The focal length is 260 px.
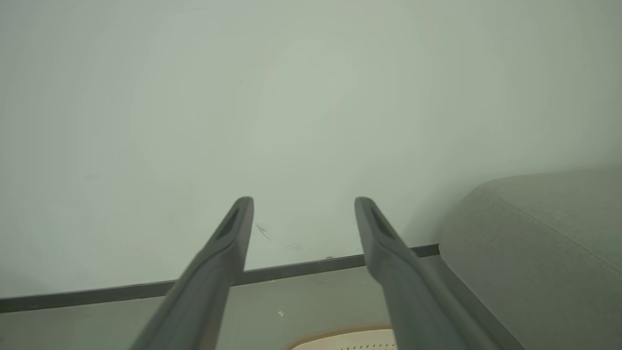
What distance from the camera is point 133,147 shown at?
0.484 m

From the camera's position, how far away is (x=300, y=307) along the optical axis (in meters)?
0.649

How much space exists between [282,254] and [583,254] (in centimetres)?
59.2

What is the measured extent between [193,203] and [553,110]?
93.6 centimetres

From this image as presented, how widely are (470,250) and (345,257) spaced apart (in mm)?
317

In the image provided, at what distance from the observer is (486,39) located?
530mm

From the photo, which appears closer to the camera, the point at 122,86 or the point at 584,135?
the point at 122,86

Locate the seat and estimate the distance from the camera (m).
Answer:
(551, 250), 0.426 m

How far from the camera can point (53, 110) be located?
1.393 feet

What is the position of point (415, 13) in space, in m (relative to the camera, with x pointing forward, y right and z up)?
(0.478, 0.200, 0.308)

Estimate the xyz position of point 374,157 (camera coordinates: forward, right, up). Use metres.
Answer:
(0.610, 0.151, 0.043)

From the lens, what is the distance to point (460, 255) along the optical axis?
0.604m

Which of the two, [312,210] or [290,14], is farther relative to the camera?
[312,210]

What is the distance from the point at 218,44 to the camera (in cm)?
43.6

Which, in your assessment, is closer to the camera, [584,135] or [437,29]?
[437,29]

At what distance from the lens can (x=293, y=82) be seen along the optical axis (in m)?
0.492

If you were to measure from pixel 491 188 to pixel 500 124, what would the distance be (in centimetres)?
19.3

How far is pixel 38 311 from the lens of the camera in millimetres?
588
